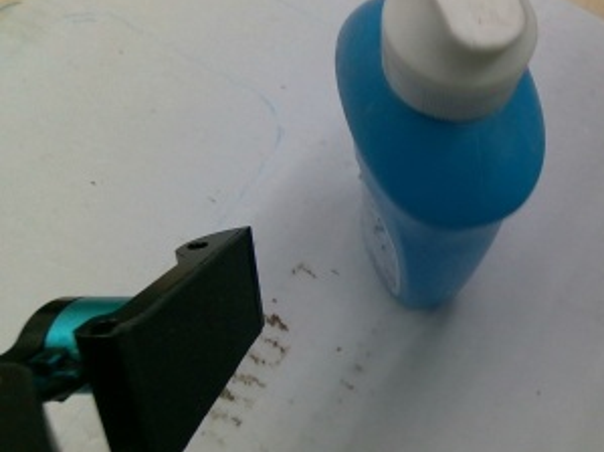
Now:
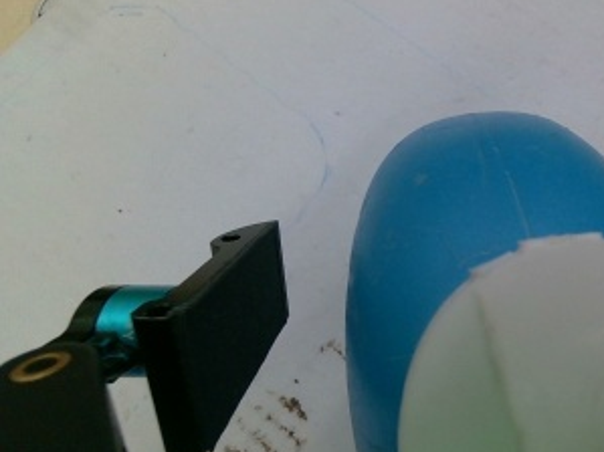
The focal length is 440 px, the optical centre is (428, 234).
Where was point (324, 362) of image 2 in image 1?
[296, 281]
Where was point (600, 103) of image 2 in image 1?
hidden
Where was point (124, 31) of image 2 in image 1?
[79, 34]
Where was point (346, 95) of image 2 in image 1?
[288, 73]
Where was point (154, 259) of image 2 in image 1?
[131, 219]
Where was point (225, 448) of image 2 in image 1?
hidden
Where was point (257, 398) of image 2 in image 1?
hidden
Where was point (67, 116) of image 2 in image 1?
[31, 108]
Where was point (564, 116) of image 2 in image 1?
hidden
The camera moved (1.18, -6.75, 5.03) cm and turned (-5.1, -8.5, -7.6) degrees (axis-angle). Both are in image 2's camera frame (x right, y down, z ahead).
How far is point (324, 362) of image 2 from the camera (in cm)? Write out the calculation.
Match in image 1: (296, 281)
Lens distortion: small
Without the rotation = (296, 281) rotated by (5.1, 8.5, 7.6) degrees = (363, 228)
Shift in y = 228 - 362 = -134 px
Pixels from centre = 228 - 234 = -6 px
Depth = (focal length · move down - pixels from centre · move ahead) / shift = (440 · (-6.75) - (-6) · 5.03) / (-134) = (-2970 - (-30.18)) / (-134) = -2939.82 / (-134) = 21.9 cm
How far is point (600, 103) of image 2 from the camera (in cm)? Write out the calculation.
Match in image 1: hidden, so can't triangulate
Depth ≈ 23.9 cm
